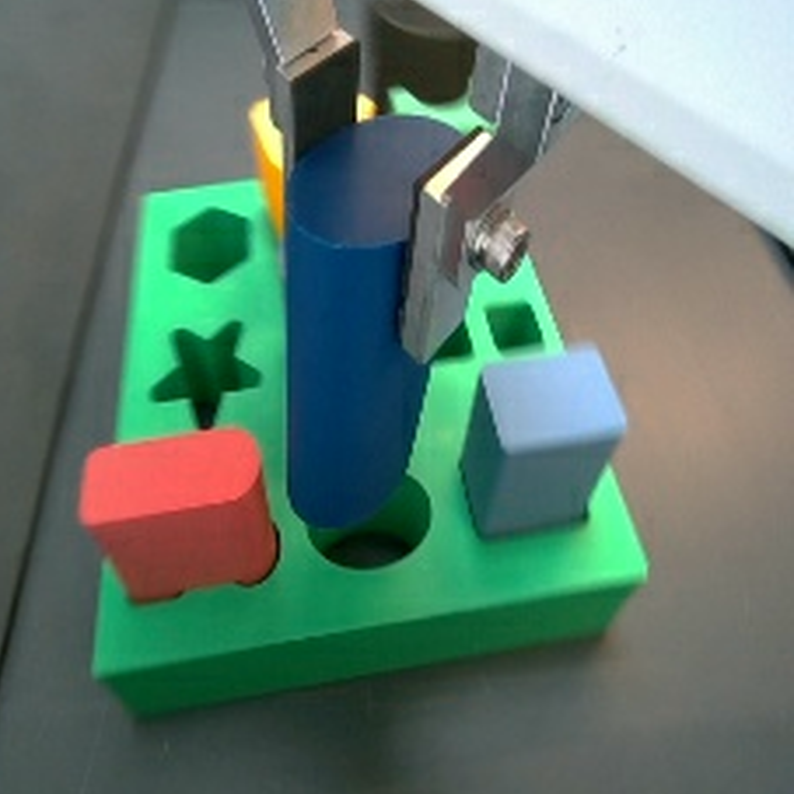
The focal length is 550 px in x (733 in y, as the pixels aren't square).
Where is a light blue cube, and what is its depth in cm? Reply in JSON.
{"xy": [550, 445], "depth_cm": 20.0}
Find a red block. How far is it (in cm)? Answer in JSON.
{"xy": [180, 512], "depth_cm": 19.1}
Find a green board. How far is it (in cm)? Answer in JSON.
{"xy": [599, 575], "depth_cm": 22.7}
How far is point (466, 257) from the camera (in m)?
0.12
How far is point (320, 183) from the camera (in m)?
0.14
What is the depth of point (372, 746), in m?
0.24
